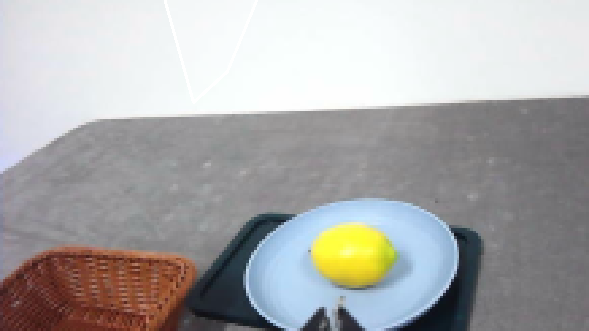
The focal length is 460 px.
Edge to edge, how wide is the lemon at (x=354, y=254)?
7.6 centimeters
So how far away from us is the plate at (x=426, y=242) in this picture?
44.1 centimeters
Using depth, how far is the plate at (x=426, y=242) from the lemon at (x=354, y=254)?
9.2 centimeters
